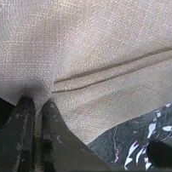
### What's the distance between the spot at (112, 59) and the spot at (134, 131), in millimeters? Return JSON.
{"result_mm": 73}

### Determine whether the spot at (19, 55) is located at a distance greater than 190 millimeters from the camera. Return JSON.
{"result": false}

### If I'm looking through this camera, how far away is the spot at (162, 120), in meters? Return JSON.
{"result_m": 0.243}

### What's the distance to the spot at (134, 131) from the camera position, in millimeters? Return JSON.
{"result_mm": 227}

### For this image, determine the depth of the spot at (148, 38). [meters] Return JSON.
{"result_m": 0.179}

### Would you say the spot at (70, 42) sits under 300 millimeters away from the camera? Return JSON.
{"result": true}

